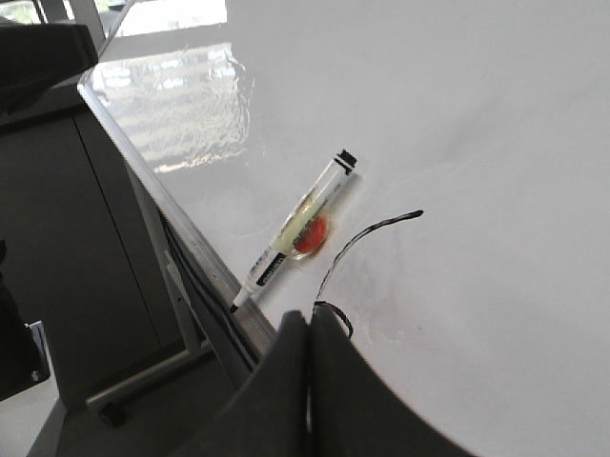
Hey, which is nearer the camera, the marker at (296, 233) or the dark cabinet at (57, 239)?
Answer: marker
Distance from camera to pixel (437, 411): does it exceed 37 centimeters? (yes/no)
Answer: No.
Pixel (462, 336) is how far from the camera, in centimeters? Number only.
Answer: 24.3
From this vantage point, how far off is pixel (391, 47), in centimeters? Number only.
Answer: 35.5
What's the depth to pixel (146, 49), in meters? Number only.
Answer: 0.698
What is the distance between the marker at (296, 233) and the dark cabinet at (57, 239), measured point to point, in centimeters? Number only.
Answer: 85.7
